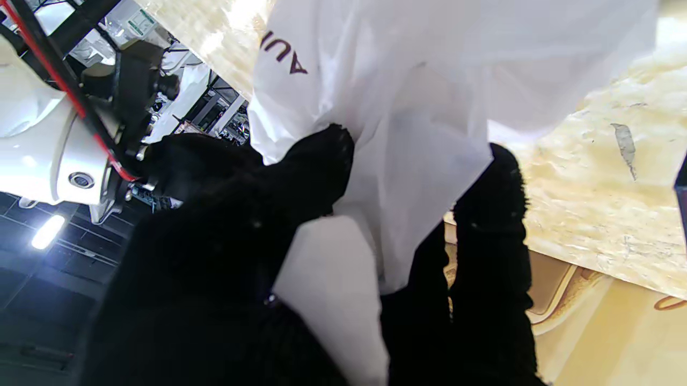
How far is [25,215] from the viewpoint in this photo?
363.7 centimetres

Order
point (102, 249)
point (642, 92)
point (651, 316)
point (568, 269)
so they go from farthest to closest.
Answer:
point (102, 249)
point (568, 269)
point (651, 316)
point (642, 92)

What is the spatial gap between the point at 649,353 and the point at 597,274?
98 millimetres

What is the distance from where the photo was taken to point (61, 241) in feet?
12.250

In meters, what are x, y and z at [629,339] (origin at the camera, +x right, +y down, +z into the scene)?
(0.331, 0.163, 0.329)

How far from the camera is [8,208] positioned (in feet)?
11.623

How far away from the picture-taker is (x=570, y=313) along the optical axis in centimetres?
37.4

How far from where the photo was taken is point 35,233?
3597 millimetres

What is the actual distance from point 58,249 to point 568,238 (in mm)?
5105

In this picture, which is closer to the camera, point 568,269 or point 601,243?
point 601,243

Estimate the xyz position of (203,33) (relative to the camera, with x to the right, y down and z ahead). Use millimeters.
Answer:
(-230, -276, 488)

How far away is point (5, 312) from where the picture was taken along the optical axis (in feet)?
9.560

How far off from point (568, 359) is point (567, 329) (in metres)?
0.036

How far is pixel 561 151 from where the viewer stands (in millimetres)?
241

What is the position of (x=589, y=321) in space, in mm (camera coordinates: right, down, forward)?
(309, 154, 359)

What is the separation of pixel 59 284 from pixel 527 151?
191.06 inches

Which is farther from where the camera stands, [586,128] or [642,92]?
[586,128]

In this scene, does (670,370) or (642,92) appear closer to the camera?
(642,92)

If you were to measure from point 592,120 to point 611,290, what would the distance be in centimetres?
29.0

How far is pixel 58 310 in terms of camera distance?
3264 mm

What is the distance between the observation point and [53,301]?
328.0 centimetres

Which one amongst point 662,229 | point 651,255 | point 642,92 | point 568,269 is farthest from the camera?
point 568,269

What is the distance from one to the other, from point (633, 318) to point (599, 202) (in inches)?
7.37
